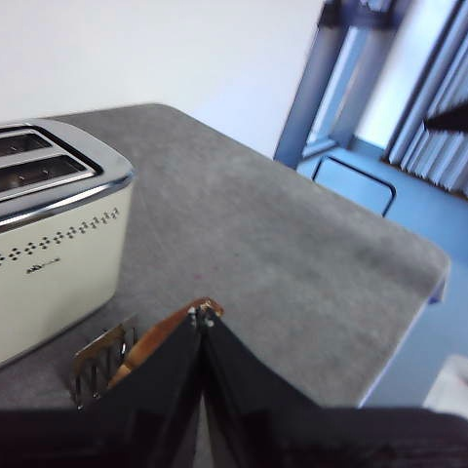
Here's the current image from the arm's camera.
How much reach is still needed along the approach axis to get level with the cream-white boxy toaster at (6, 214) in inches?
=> 8 inches from the fingertips.
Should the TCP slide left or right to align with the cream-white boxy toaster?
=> From what I can see, left.
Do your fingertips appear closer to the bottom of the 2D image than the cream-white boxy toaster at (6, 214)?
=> Yes.
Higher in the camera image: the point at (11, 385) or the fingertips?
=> In the camera image, the fingertips appear higher than the point at (11, 385).
